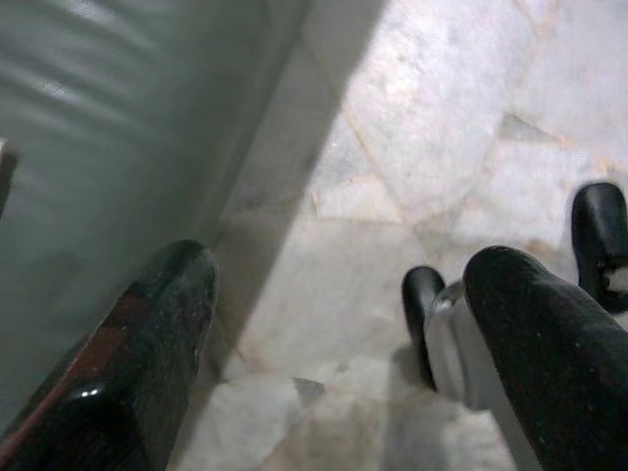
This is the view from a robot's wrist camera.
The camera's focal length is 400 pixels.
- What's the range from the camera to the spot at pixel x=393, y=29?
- The depth is 23.3 inches.
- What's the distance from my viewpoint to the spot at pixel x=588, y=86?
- Roughly 22.5 inches.
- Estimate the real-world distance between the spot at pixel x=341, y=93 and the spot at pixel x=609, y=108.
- I'd say 15.2 inches.
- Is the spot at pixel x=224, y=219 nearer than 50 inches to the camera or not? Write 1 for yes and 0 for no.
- 1
